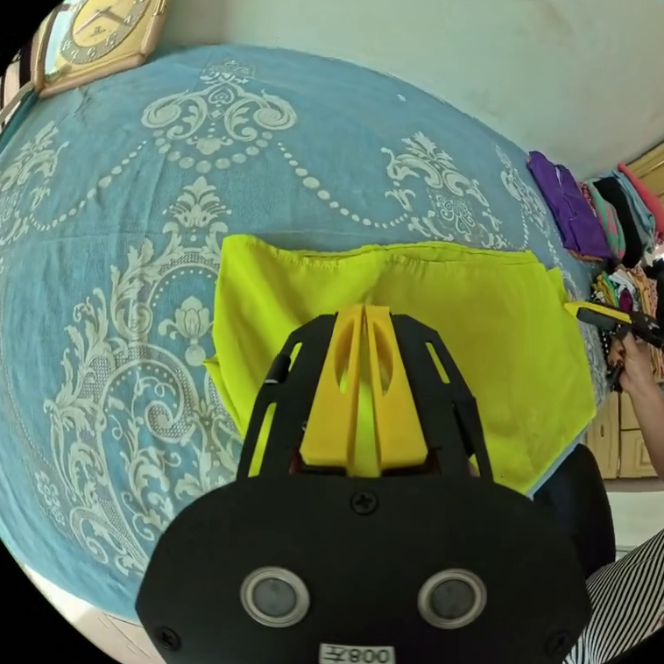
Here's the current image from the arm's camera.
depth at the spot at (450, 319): 43 centimeters.
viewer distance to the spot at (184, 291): 33 centimeters.
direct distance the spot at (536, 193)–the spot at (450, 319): 114 centimeters.
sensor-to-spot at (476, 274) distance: 48 centimeters.
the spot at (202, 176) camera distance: 37 centimeters.
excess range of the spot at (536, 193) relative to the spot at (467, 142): 14 centimeters.
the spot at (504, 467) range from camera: 37 centimeters.
